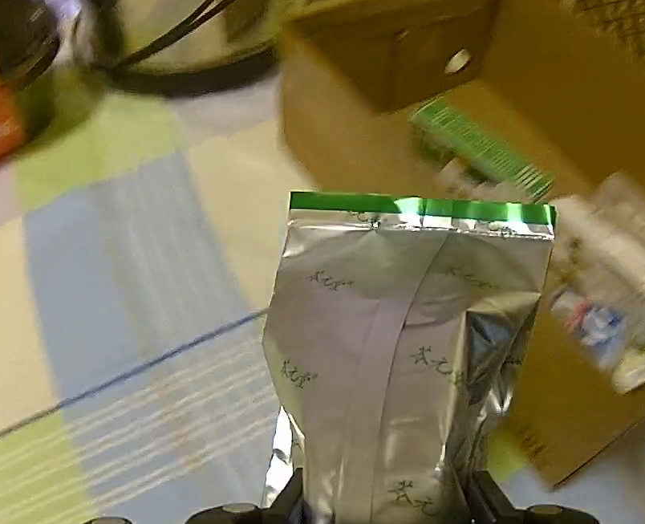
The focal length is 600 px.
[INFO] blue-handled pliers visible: 0.
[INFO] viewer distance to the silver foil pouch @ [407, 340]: 0.13 m.
